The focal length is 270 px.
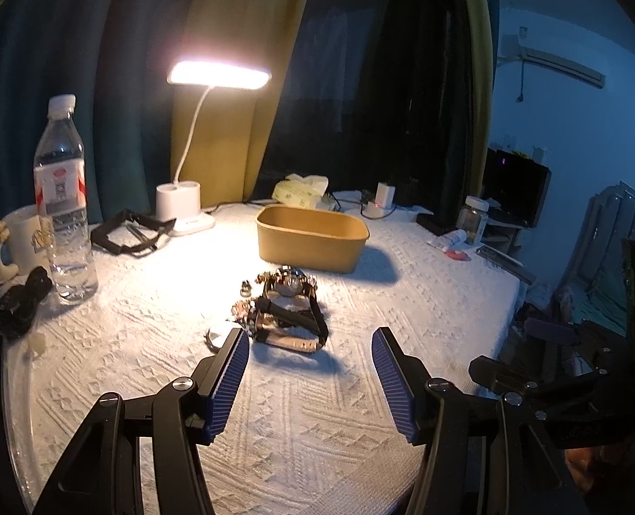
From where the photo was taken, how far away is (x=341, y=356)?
0.236m

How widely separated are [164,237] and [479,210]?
2.240 feet

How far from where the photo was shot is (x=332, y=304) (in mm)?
311

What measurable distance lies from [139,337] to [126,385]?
0.057 meters

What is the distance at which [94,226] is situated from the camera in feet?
1.249

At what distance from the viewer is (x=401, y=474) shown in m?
0.132

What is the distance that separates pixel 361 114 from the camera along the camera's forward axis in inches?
49.17

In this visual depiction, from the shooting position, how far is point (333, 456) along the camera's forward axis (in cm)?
14.4

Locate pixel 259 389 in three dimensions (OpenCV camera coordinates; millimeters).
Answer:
(-45, 102, 187)

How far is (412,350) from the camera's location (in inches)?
10.02

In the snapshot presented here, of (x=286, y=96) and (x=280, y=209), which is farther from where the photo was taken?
(x=286, y=96)

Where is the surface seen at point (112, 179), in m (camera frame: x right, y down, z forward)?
(-0.383, -0.148, 0.380)

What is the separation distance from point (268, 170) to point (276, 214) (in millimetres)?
650

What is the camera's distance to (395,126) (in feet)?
3.673

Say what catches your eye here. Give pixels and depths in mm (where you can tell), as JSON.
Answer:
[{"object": "water bottle", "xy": [63, 203]}, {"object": "charger", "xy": [383, 199], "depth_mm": 647}, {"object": "empty tan box", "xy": [311, 237], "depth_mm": 348}, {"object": "lit desk lamp", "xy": [185, 212], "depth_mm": 442}, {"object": "mug", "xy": [18, 240]}, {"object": "tissue pack", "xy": [300, 190], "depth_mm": 567}]

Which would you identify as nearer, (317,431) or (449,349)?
(317,431)

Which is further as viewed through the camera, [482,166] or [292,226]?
[482,166]

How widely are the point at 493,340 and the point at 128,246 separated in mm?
522
